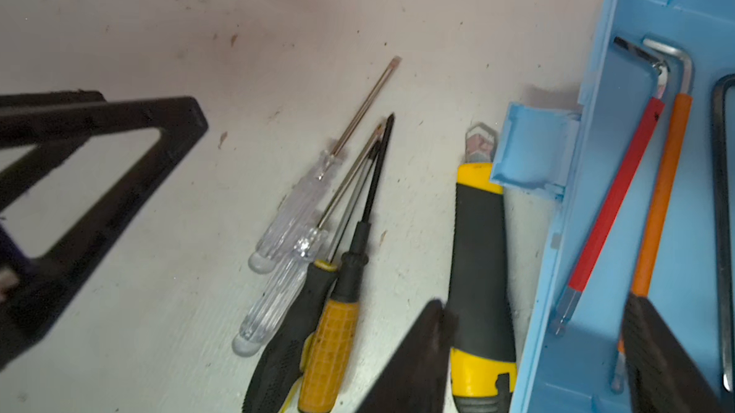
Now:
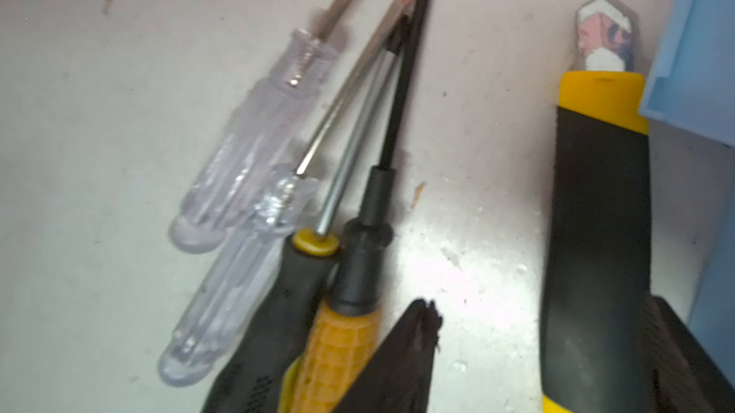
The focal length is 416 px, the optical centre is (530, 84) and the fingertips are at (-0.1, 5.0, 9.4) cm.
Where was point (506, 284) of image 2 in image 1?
[431, 288]
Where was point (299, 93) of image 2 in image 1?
[321, 183]
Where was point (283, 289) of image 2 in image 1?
[308, 290]
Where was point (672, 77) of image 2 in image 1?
[503, 163]
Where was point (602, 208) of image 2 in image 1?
[477, 236]
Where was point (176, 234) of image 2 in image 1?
[252, 263]
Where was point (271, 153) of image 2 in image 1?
[304, 217]
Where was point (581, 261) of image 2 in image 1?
[465, 269]
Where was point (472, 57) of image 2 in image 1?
[413, 160]
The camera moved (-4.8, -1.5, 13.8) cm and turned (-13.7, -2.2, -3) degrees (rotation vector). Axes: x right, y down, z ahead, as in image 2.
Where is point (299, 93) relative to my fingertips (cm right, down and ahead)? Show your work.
Match in image 1: (321, 183)
Lens distortion: small
Corrected for the turn = (321, 183) rotated by (13.7, 2.2, 3) degrees = (343, 71)
Shift in x = 343 - 299 = 44 px
Pixels from centre = 343 - 530 = -187 px
Depth = (focal length * move right - pixels from centre * move ahead) / shift = (416 * (-4.8) - (-187) * 13.8) / 44 = (-1996.8 - (-2580.6)) / 44 = 583.8 / 44 = 13.3 cm
Right of the camera = (x - centre x) * depth / focal length = (299 - 530) * 13.3 / 416 = -7.4 cm
Down from the camera = (y - centre y) * depth / focal length = (93 - 84) * 13.3 / 416 = 0.3 cm
Offset = (right, down, depth) - fingertips = (-7.4, 0.3, 13.3) - (-0.1, 5.0, 9.4) = (-7.3, -4.7, 3.9) cm
Is that point where the fingertips would close? no
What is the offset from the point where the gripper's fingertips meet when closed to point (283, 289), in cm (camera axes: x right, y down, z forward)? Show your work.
Match in image 1: (308, 290)
Lens distortion: small
Corrected for the turn = (308, 290) rotated by (13.7, 2.2, 3) degrees = (337, 165)
Shift in y = 165 - 289 = -124 px
Pixels from centre = 165 - 84 = 81 px
Depth = (focal length * move down - pixels from centre * move ahead) / shift = (416 * (-1.5) - 81 * 13.8) / (-124) = (-624 - 1117.8) / (-124) = -1741.8 / (-124) = 14.0 cm
Right of the camera ≈ -8.3 cm
Down from the camera ≈ 6.4 cm
Offset = (right, down, depth) - fingertips = (-8.3, 6.4, 14.0) - (-0.1, 5.0, 9.4) = (-8.2, 1.4, 4.6) cm
Is that point where the fingertips would close? no
